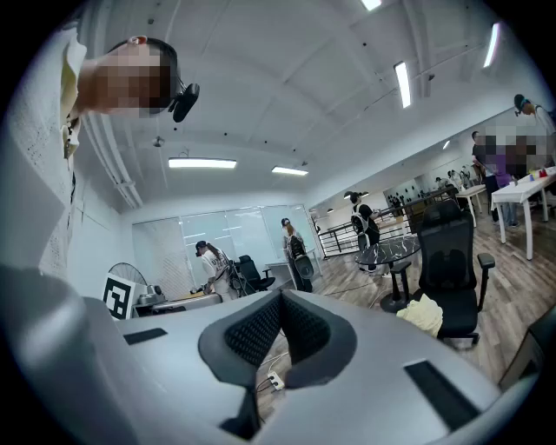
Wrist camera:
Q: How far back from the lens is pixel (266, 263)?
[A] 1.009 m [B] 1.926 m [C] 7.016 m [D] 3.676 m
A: D
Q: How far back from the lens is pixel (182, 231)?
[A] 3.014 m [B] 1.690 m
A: A
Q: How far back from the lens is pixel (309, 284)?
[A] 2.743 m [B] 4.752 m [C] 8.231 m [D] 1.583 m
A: A
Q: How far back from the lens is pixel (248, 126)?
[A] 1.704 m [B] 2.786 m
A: B
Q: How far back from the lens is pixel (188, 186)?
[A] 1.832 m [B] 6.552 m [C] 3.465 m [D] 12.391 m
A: C
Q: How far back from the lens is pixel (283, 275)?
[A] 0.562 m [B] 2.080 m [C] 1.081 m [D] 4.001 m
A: D
